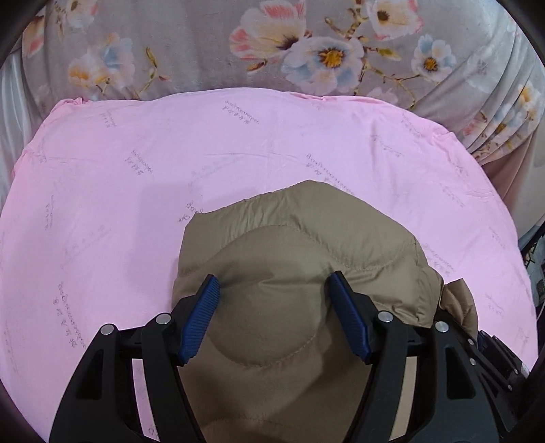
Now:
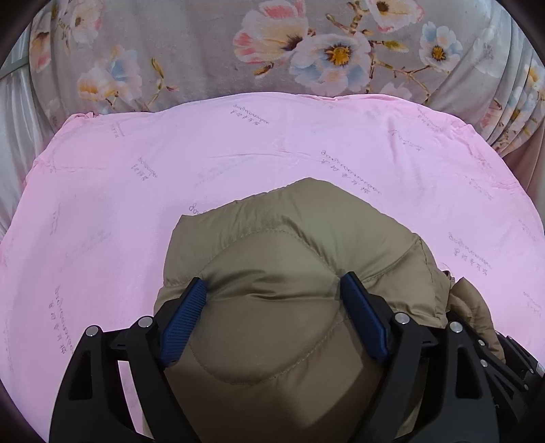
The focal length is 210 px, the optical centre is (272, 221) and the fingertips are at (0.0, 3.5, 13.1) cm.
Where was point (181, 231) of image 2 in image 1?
[193, 227]
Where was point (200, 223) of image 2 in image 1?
[211, 219]
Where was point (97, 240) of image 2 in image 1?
[97, 236]
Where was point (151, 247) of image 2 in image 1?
[153, 244]
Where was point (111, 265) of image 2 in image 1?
[114, 262]
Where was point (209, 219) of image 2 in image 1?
[219, 216]
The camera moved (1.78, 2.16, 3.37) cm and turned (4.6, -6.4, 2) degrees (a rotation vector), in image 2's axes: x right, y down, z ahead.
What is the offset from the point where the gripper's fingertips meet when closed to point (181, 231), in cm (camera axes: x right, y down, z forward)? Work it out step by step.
Match in image 1: (193, 227)
Lens distortion: small
With the camera's turn undone = (193, 227) rotated by (-4.6, 6.4, -2) degrees = (219, 246)
Disparity in x = 219 - 181 = 38 px
Pixels from centre = 219 - 272 = -53 px
Depth = (focal length * move right - pixels from centre * move ahead) / disparity = (210 * 1.78 - (-53) * 3.37) / 38 = (373.8 - (-178.61)) / 38 = 552.41 / 38 = 14.5 cm
Right of the camera ~ -6.8 cm
Down from the camera ~ 0.7 cm
From the fingertips = (right, down, depth) - fingertips = (-6.8, 0.7, 14.5) - (0.0, 3.5, 13.1) = (-6.8, -2.8, 1.4) cm
Between the fingers? no
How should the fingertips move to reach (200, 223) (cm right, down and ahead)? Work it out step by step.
Match in image 1: (211, 219)
Lens distortion: small
With the camera's turn undone = (211, 219) rotated by (-4.6, 6.4, -2) degrees = (236, 237)
Disparity in x = 236 - 200 = 36 px
Pixels from centre = 236 - 272 = -36 px
Depth = (focal length * move right - pixels from centre * move ahead) / disparity = (210 * 1.78 - (-36) * 3.37) / 36 = (373.8 - (-121.32)) / 36 = 495.12 / 36 = 13.8 cm
Right of the camera ~ -4.9 cm
Down from the camera ~ 0.1 cm
From the fingertips = (right, down, depth) - fingertips = (-4.9, 0.1, 13.8) - (0.0, 3.5, 13.1) = (-4.9, -3.4, 0.7) cm
Between the fingers? no
